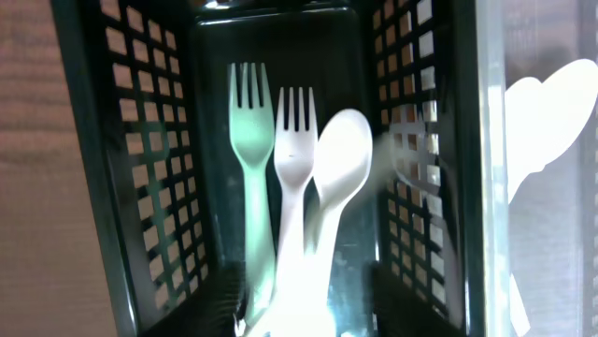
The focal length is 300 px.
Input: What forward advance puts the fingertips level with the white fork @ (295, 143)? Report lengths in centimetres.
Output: 8.9 cm
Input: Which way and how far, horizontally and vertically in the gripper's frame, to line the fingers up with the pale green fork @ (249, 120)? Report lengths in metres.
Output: left: 0.028 m and up: 0.022 m
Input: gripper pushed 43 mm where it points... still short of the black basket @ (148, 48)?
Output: yes
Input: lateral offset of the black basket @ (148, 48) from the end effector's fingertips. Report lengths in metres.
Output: left: 0.063 m
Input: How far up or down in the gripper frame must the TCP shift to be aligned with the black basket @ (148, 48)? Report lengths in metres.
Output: up: 0.062 m
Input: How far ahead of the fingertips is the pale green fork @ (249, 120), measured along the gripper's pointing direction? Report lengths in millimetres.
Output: 94 mm
